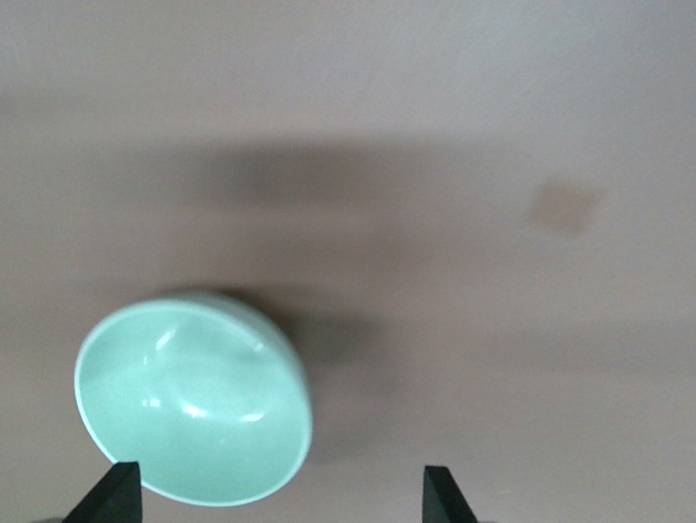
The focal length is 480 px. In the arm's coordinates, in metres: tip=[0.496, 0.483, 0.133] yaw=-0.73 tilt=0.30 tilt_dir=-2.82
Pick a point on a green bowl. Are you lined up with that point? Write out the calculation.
Green bowl: pixel (192, 391)
Where the gripper would land: (331, 318)
Offset right in the picture ≈ -0.085 m
Offset up in the picture ≈ -0.046 m
Picture right, in the arm's axes = (cos(yaw), sin(yaw)) = (cos(-0.73), sin(-0.73)) = (0.745, -0.667)
Picture up, in the arm's axes = (-sin(yaw), cos(yaw)) = (0.667, 0.745)
Move = offset right × picture right + offset up × picture up = -0.085 × (0.745, -0.667) + (-0.046) × (0.667, 0.745) = (-0.094, 0.022) m
New position = tip + move = (0.496, 0.483) + (-0.094, 0.022) = (0.402, 0.505) m
Length of the move = √((-0.094)² + 0.022²) = 0.097 m
Lined up (within 0.02 m)? 0.097 ≥ 0.02, so no
